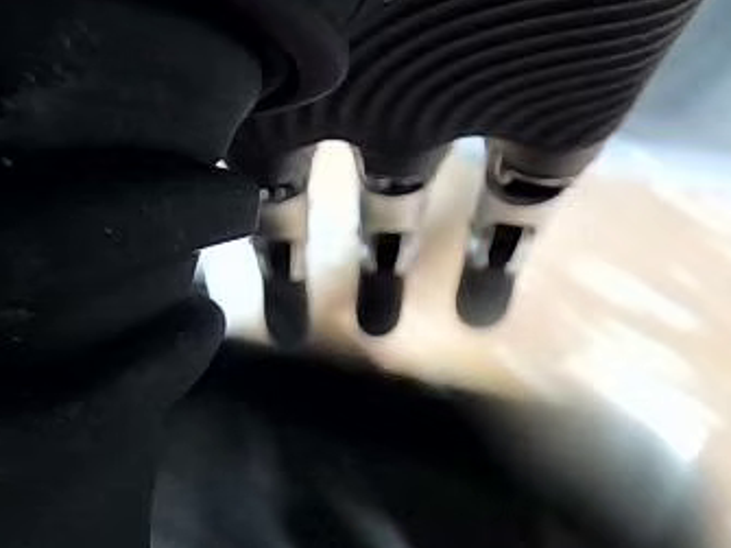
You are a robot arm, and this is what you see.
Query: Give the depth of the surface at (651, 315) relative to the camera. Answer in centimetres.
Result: 20.7 cm.
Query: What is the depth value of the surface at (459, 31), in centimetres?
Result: 7.7 cm.
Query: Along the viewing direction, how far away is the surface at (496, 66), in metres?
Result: 0.083 m.
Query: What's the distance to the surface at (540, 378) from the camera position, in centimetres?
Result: 19.5 cm.
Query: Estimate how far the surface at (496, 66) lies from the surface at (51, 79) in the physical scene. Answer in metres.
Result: 0.052 m.
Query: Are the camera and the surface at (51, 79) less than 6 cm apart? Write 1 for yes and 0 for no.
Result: 1
